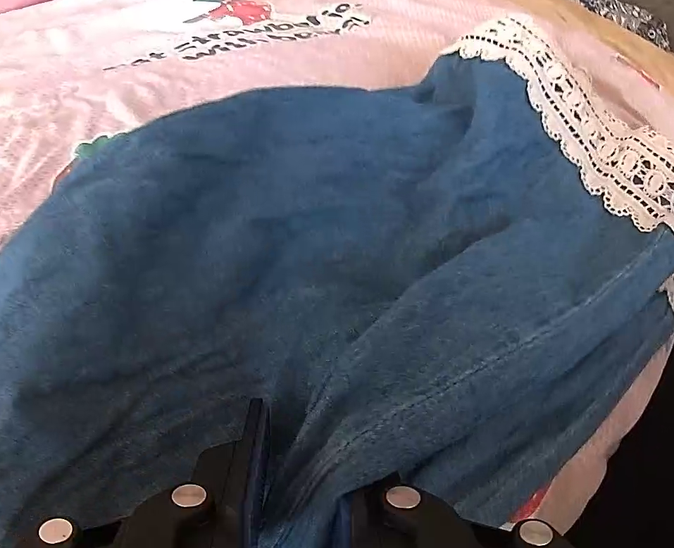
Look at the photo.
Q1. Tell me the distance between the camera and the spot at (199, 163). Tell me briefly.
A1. The depth at the spot at (199, 163) is 14.1 cm.

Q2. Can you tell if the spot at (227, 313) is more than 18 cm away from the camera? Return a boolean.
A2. False

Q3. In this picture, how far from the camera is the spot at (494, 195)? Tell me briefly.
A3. The spot at (494, 195) sits 18.6 cm from the camera.

